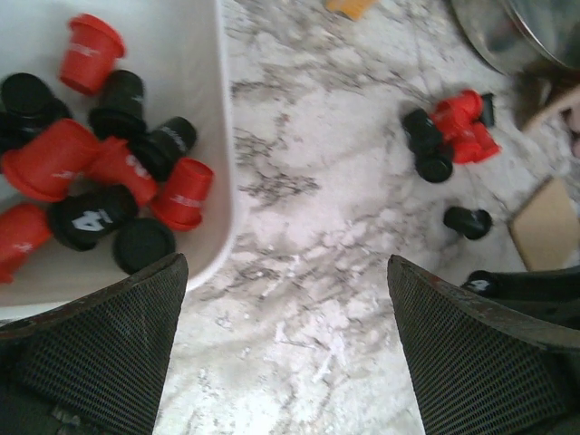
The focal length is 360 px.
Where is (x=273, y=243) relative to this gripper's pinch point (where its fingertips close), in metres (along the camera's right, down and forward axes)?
(-0.008, 0.003, 0.147)

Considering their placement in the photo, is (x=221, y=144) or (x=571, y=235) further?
(x=571, y=235)

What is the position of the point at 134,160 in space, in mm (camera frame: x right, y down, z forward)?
(-100, -37, 227)

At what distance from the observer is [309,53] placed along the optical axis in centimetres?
34.7

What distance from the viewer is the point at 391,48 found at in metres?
0.403

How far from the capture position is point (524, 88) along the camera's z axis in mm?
523

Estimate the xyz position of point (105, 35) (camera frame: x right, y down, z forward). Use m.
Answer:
(-0.119, -0.119, 0.228)

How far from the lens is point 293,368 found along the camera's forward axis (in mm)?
287

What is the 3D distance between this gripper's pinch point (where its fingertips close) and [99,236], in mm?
122

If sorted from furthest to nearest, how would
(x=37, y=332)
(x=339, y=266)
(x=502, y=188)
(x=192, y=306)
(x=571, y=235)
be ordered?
(x=571, y=235), (x=502, y=188), (x=339, y=266), (x=192, y=306), (x=37, y=332)

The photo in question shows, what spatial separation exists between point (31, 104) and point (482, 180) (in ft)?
1.506

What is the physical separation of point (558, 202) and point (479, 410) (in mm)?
550

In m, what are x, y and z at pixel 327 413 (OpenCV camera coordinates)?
(0.032, 0.163, 0.295)

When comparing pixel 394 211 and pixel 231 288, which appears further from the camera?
pixel 394 211

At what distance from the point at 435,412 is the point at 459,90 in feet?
1.472

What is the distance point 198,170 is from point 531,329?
19.9cm

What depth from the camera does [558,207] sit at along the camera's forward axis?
500 mm

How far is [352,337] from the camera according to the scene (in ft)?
1.045

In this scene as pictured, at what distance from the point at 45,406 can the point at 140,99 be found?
0.705ft

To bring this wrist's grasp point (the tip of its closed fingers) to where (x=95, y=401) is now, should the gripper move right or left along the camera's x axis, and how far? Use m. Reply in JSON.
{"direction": "left", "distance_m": 0.039}

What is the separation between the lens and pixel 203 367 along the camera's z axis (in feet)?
0.839

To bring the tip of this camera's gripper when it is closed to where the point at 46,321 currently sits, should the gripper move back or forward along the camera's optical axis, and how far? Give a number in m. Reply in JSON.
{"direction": "back", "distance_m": 0.070}

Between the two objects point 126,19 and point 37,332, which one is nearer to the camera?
point 37,332

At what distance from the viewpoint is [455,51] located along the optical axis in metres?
0.460

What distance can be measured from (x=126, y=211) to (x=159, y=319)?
112 mm

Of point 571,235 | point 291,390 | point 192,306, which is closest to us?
point 192,306

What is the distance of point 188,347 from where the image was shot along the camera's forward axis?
0.253 m
